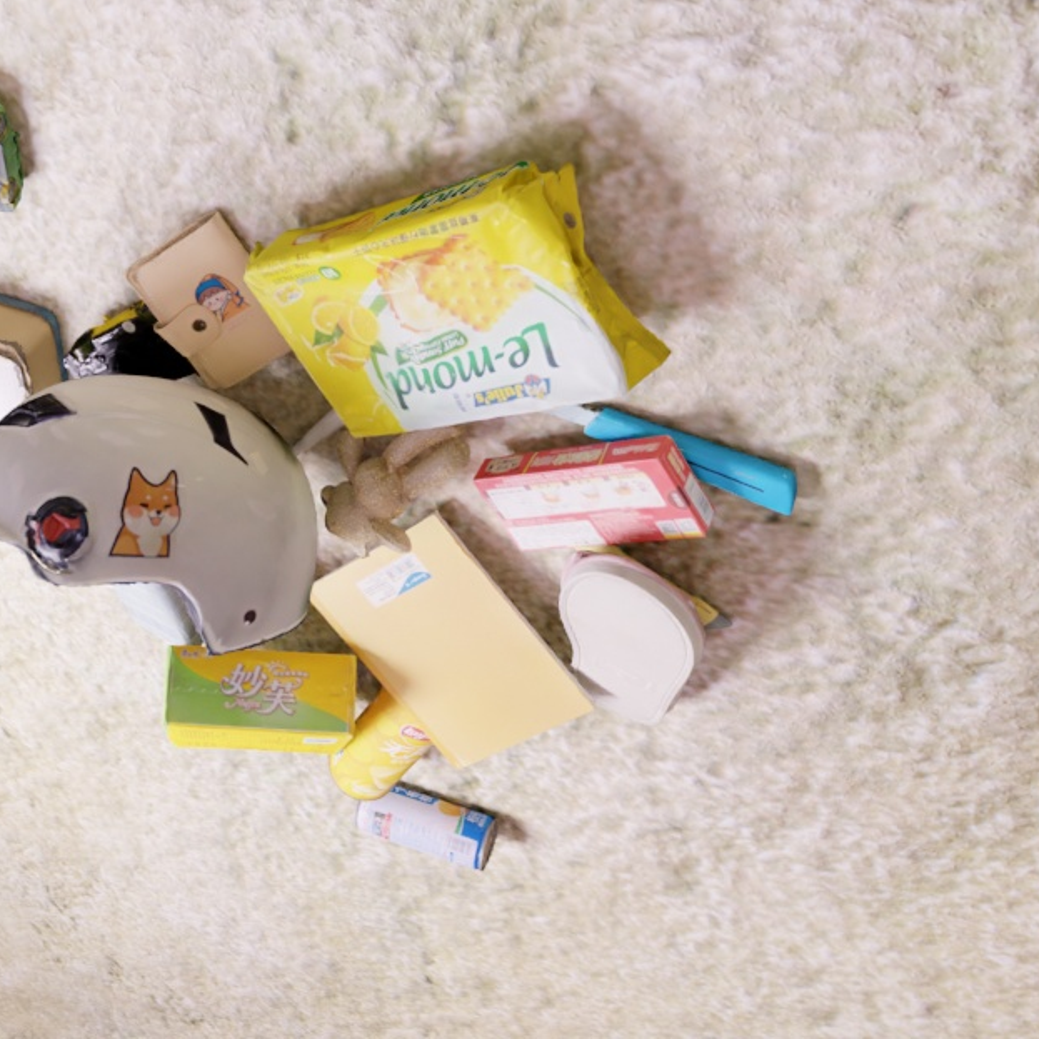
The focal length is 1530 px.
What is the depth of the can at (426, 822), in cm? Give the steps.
Edge pixels: (358, 803), (492, 846)
Physical span ≈ 13.8 cm
Span in pixels = √((492 - 358)² + (846 - 803)²) = 141 px
Depth = focal length × physical span / span in pixels = 1530 × 13.8 / 141 = 149.7 cm
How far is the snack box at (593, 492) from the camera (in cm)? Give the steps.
Edge pixels: (488, 503), (701, 483)
Physical span ≈ 14.7 cm
Span in pixels = √((701 - 488)² + (503 - 483)²) = 214 px
Depth = focal length × physical span / span in pixels = 1530 × 14.7 / 214 = 105.1 cm
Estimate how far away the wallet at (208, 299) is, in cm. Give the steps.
Edge pixels: (171, 238), (252, 376)
Physical span ≈ 11.1 cm
Span in pixels = √((252 - 171)² + (376 - 238)²) = 160 px
Depth = focal length × physical span / span in pixels = 1530 × 11.1 / 160 = 106.1 cm
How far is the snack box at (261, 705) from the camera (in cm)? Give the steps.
Edge pixels: (166, 694), (356, 703)
Physical span ≈ 16.4 cm
Span in pixels = √((356 - 166)² + (703 - 694)²) = 190 px
Depth = focal length × physical span / span in pixels = 1530 × 16.4 / 190 = 132.1 cm
